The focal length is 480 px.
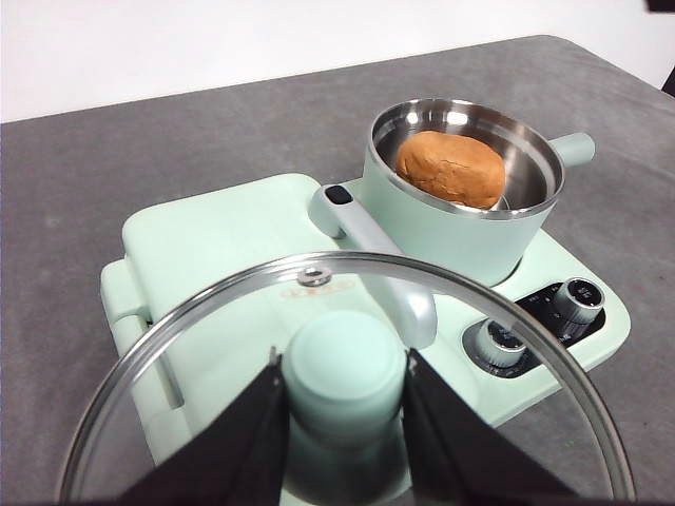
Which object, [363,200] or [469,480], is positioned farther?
[363,200]

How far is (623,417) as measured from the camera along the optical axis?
39.2 cm

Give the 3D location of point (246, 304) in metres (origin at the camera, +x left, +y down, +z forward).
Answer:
(0.066, 0.034, 0.320)

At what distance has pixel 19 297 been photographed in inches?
15.98

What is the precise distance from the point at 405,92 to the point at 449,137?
35.9 cm

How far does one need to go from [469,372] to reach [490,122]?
23.8cm

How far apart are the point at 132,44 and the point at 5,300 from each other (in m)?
0.351

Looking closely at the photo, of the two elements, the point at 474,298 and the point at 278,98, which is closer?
the point at 474,298

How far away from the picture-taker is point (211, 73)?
2.183 ft

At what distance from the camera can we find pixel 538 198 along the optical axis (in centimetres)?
39.6

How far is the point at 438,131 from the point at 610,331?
223mm

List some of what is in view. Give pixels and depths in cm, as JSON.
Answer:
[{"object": "orange-brown potato", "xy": [451, 167], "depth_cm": 39.0}, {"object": "steamer", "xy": [443, 238], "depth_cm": 34.9}, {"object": "lid", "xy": [316, 276], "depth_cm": 19.8}]

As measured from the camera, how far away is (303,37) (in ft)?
2.293

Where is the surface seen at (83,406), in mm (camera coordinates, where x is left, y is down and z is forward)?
(189, 111, 348)

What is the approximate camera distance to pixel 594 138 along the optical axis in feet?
2.307

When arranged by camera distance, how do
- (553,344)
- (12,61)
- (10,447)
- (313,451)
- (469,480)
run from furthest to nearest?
(12,61), (10,447), (553,344), (313,451), (469,480)

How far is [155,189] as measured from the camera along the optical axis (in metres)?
0.519

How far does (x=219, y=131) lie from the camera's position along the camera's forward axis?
1.988 ft
